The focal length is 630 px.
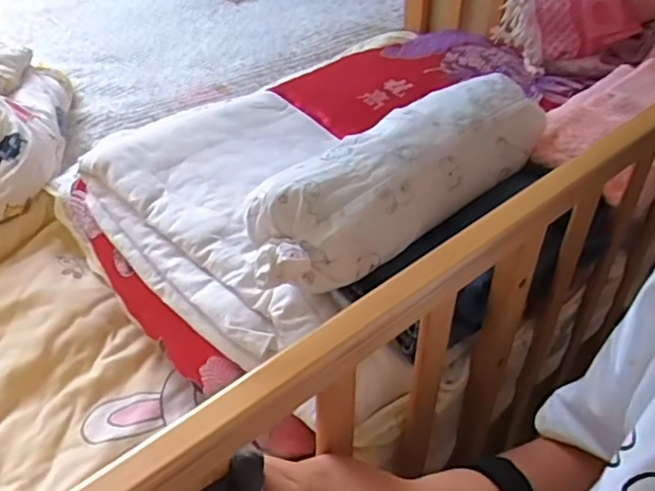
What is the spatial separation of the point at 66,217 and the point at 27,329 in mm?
179

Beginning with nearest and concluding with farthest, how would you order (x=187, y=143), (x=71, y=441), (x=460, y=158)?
(x=460, y=158), (x=71, y=441), (x=187, y=143)

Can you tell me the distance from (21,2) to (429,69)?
0.97 m

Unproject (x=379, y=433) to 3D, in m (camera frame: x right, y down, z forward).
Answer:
(0.043, 0.154, 0.514)

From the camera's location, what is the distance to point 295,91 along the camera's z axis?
835 mm

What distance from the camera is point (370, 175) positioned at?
51.6 cm

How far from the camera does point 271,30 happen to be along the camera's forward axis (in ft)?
4.37

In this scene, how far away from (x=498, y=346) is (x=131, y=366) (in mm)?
397

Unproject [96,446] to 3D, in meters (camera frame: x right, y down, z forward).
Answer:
(-0.226, 0.197, 0.611)

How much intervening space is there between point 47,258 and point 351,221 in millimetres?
478

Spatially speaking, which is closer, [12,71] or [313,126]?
[313,126]

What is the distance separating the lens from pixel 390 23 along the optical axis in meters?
1.40

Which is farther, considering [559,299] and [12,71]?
[12,71]

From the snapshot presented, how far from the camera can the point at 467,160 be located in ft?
1.89

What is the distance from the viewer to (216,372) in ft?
1.88

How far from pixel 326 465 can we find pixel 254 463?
63mm

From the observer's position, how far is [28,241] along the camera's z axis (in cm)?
83.6

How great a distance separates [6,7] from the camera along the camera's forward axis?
1344 mm

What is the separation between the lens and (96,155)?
0.71 m

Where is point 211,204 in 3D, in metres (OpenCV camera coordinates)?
(-0.123, -0.043, 0.662)

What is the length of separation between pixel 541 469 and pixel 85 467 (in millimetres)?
409

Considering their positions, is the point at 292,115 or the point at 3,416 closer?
the point at 3,416

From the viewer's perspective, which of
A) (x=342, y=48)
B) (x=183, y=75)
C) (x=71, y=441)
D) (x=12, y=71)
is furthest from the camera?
(x=342, y=48)
